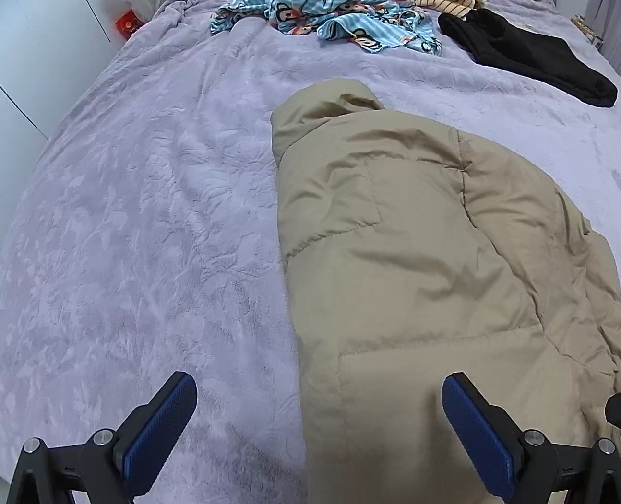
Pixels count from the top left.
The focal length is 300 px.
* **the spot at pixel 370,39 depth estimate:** 443 millimeters
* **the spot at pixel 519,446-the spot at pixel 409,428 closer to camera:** The spot at pixel 519,446
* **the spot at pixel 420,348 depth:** 138 millimeters
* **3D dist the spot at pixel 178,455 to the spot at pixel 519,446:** 263 millimeters
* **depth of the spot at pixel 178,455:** 199 millimeters
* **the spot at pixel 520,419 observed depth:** 111 millimeters
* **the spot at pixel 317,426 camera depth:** 142 millimeters
